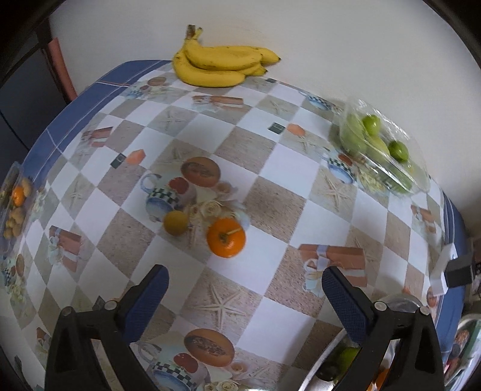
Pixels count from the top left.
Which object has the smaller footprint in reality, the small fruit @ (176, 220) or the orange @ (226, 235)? the small fruit
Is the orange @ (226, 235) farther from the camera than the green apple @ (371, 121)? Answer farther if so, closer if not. closer
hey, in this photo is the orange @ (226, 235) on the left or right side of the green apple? left
